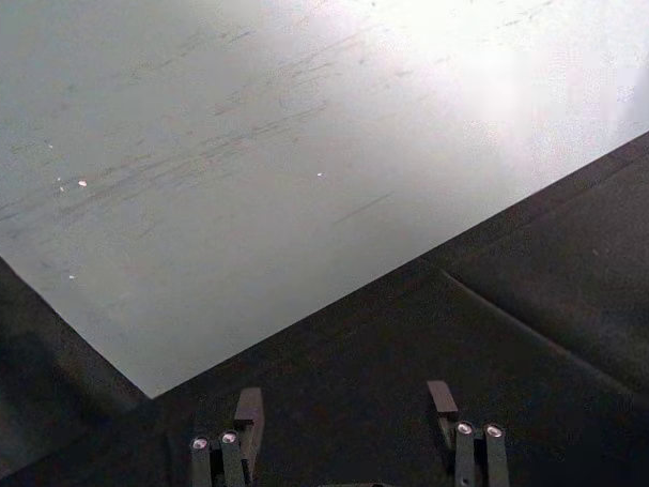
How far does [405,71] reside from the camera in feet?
2.228

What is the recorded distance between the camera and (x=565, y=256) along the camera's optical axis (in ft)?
1.191

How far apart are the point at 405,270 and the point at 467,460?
0.297 meters

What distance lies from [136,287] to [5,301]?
0.173 m

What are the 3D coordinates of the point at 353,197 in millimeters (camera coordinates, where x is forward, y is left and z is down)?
(723, -50, -79)

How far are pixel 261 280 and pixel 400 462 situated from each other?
0.487 metres

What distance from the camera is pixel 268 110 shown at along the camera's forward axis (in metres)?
0.633

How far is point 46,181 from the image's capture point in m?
0.572

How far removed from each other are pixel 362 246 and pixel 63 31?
21.23 inches

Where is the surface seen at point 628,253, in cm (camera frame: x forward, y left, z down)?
(34.1, -25.0, 0.8)

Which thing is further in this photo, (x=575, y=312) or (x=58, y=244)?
(x=58, y=244)

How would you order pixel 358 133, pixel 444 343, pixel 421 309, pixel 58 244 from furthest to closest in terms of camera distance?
pixel 358 133
pixel 58 244
pixel 421 309
pixel 444 343

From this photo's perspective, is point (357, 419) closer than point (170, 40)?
Yes

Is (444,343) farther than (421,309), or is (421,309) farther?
(421,309)

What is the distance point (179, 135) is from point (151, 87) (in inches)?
2.86

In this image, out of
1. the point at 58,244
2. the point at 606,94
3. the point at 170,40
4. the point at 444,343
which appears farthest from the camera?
the point at 606,94

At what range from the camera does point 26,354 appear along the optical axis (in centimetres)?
52.8

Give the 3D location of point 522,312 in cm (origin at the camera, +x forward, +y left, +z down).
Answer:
(32.9, -15.5, 5.4)

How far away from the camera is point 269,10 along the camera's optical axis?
58.8cm

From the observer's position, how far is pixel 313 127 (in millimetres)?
662

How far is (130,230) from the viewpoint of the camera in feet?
2.054

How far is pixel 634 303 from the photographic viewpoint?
300 mm

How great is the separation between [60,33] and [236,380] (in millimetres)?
487
